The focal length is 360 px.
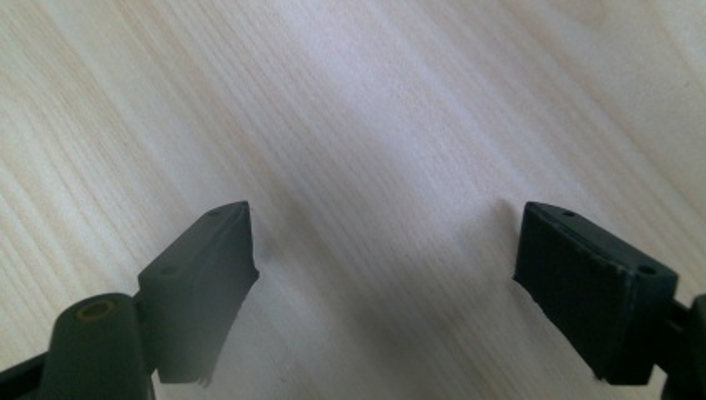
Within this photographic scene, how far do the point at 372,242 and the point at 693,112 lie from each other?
103mm

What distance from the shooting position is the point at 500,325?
0.11m

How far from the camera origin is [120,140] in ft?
0.37

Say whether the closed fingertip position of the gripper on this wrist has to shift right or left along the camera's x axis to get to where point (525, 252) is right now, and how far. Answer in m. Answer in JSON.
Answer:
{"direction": "right", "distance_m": 0.033}

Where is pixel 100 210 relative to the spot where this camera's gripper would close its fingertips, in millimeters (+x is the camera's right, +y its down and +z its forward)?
(-88, -3, 0)

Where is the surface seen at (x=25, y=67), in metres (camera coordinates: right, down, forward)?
(-0.102, -0.041, 0.113)

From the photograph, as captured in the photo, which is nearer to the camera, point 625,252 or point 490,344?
point 625,252

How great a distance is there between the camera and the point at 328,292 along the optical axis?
0.11 meters

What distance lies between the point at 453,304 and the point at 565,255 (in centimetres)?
4.2

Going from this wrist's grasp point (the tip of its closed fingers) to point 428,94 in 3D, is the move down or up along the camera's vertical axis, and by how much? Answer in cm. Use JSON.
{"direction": "up", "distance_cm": 3.8}

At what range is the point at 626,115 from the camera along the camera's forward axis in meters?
0.11

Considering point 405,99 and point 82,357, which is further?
point 405,99

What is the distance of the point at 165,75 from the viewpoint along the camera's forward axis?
111 mm

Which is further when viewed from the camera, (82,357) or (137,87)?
(137,87)

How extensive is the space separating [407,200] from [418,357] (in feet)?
0.16

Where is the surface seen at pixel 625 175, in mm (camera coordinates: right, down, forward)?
(82, -7, 108)

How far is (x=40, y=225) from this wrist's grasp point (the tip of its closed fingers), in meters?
0.11

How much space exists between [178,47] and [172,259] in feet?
0.25

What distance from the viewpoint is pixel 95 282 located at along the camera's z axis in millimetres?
113

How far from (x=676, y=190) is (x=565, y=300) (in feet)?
0.21

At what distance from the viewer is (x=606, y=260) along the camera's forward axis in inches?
2.55

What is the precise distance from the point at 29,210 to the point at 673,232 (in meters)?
0.20

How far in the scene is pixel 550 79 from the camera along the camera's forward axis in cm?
10.8

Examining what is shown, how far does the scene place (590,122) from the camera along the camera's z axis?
108mm

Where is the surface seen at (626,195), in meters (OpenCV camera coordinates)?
(0.082, -0.001, 0.108)
